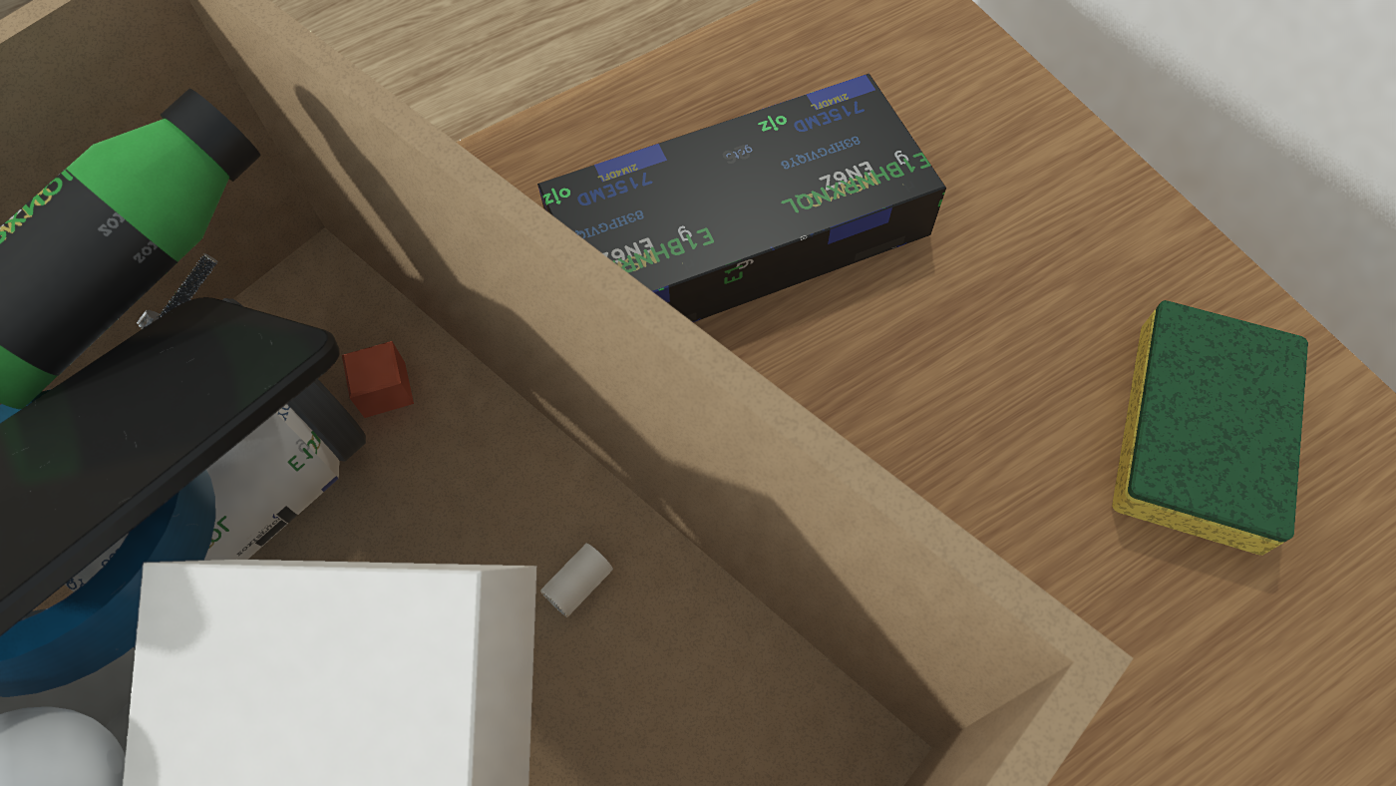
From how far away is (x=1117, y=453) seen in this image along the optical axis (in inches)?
17.17

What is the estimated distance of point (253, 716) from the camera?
0.840ft

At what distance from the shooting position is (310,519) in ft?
1.39

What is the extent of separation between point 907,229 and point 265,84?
0.29m

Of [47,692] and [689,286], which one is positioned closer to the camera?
[47,692]

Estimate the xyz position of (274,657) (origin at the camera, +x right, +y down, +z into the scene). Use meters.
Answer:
(-0.113, 0.071, 0.257)

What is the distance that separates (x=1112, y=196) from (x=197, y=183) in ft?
1.39

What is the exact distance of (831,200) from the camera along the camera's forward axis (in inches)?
17.85

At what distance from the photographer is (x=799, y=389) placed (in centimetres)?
45.3

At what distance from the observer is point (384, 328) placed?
0.47 m

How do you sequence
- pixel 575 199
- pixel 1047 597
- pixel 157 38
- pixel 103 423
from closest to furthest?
1. pixel 1047 597
2. pixel 103 423
3. pixel 157 38
4. pixel 575 199

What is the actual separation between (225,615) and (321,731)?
0.139ft

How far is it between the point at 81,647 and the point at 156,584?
0.04m

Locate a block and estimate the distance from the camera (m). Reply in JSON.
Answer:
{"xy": [377, 379], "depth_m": 0.429}

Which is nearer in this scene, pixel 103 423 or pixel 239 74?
pixel 103 423

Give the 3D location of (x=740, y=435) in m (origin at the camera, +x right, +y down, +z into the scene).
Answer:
(0.012, 0.012, 0.280)

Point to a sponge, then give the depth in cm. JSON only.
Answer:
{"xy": [1214, 428], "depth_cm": 41.4}

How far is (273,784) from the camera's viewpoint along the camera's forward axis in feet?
0.83

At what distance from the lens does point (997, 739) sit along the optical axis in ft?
0.82
